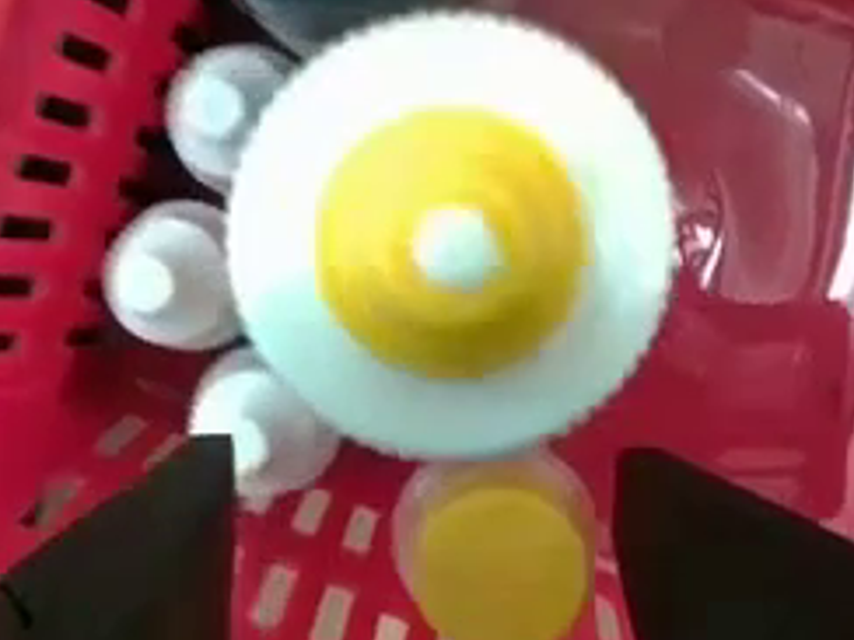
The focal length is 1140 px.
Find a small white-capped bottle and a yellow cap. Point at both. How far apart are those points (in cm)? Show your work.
Small white-capped bottle: at (250, 407), depth ≈ 12.9 cm
Yellow cap: at (449, 239), depth ≈ 6.1 cm
Gap in the image plane ≈ 2.2 cm
Depth gap = 12.9 − 6.1 = 6.8 cm
Straight-line distance = √(gap in the image plane² + depth gap²) = √(2.2² + 6.8²) = 7.1 cm
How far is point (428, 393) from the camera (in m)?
0.066
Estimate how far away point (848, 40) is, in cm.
15.5
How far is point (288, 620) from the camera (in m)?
0.124
